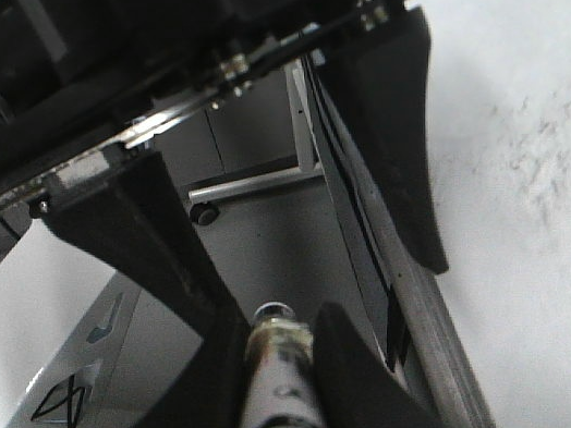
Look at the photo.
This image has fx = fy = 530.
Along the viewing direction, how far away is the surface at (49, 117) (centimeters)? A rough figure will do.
Approximately 13 centimeters.
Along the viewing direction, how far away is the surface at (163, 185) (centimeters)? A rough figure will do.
Approximately 15 centimeters.
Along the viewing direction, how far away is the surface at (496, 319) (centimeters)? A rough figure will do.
Approximately 21 centimeters.
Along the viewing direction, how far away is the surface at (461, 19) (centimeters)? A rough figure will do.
Approximately 26 centimeters.
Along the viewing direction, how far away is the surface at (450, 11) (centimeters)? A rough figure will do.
Approximately 27 centimeters.
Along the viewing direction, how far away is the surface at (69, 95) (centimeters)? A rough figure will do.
Approximately 13 centimeters.
